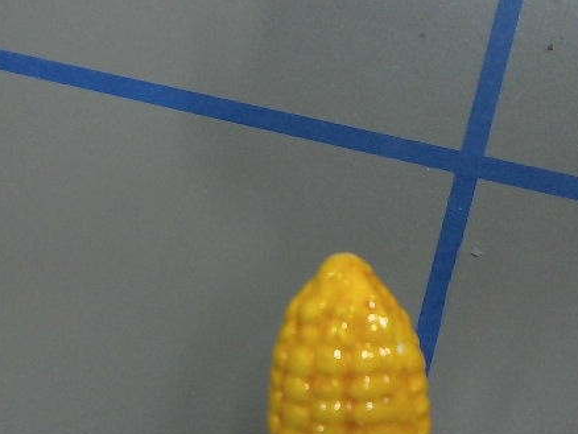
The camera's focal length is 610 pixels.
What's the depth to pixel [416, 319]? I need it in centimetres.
27.7 centimetres from the camera.
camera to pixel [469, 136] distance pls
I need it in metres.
Roughly 0.269 metres from the viewpoint.
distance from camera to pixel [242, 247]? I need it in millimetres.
About 289 millimetres from the camera.
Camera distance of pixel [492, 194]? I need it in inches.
Pixel [492, 194] sits about 10.6 inches away.
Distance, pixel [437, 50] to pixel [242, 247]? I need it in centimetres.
12.7 centimetres or so.
